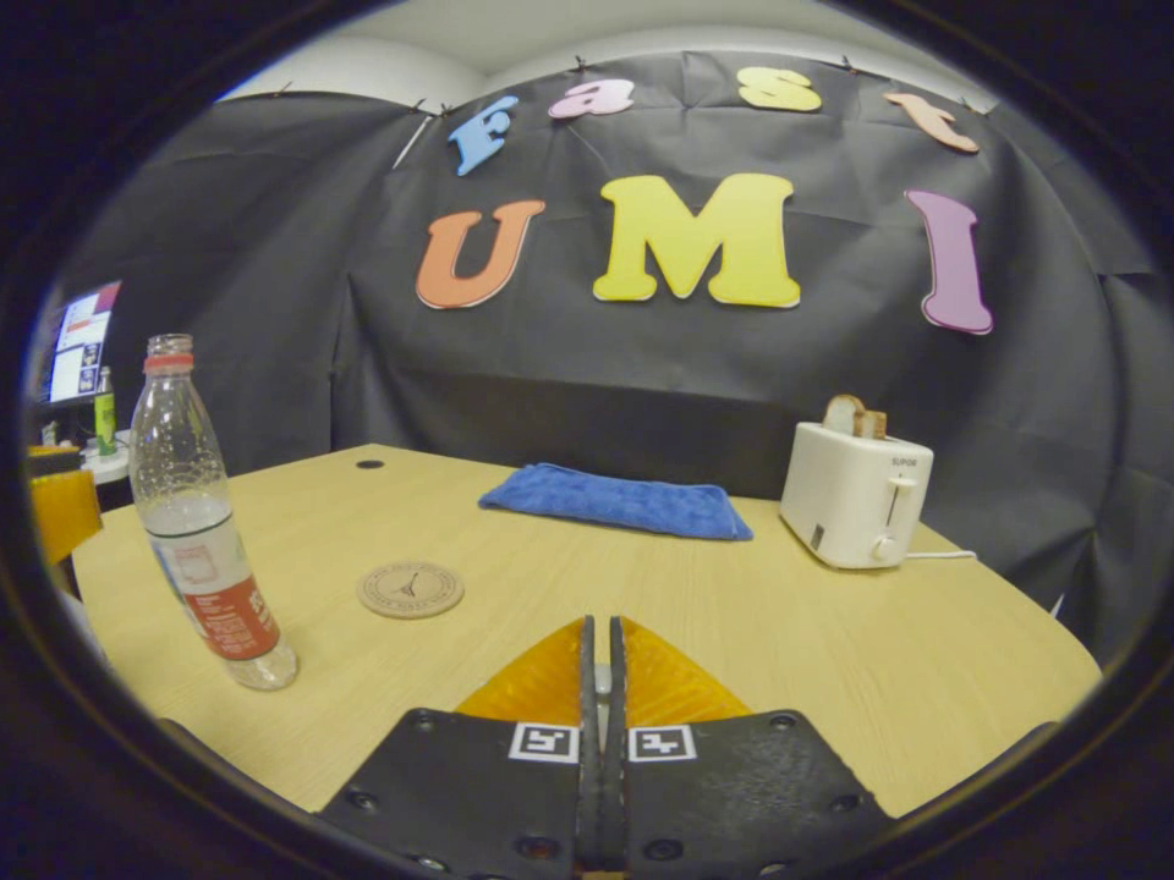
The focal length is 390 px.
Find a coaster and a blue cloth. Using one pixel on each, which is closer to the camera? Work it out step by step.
Coaster: pixel (405, 590), depth: about 27.5 cm
Blue cloth: pixel (687, 511), depth: about 51.2 cm
Comparison: 27.5 < 51.2
Closer: coaster
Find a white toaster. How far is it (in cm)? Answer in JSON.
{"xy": [856, 480], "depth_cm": 35.2}
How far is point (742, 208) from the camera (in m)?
0.53
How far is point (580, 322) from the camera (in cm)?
66.4
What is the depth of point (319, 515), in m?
0.40
